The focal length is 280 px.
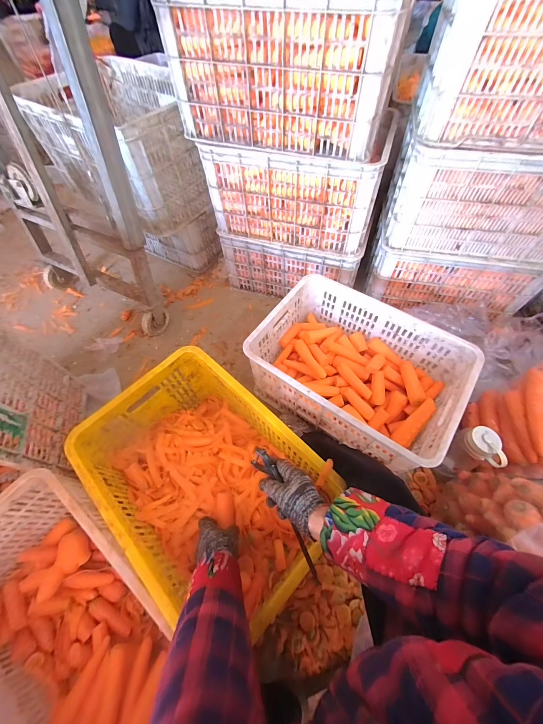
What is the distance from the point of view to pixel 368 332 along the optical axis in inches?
34.88

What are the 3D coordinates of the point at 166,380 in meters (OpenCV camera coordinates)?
(-0.274, 0.048, 0.724)

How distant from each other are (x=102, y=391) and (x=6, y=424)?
0.391m

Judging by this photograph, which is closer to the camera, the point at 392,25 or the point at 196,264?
the point at 392,25

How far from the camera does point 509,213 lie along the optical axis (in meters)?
0.715

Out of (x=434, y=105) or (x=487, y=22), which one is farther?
(x=434, y=105)

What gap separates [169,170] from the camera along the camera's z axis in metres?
0.869

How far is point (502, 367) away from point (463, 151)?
662 millimetres

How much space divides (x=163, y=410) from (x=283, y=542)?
463mm

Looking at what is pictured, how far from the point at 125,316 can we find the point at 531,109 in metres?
1.314

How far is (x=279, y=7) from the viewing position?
513mm

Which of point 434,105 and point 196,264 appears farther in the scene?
point 196,264

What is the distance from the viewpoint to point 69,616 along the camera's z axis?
62.1cm

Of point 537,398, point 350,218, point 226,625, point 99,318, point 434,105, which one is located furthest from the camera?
point 99,318

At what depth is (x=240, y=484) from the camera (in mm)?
653

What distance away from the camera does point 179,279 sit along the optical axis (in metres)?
1.273

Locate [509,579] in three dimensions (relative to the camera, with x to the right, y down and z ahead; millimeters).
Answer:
(221, 202, 258)

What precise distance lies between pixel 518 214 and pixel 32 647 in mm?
1539

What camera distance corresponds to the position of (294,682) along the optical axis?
0.596 metres

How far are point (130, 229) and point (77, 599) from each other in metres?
0.941

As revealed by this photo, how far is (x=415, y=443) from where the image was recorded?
29.13 inches

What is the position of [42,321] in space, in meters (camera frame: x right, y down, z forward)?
(-0.998, -0.176, 1.211)

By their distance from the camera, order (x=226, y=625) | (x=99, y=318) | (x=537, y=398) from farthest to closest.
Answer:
(x=99, y=318) > (x=537, y=398) > (x=226, y=625)
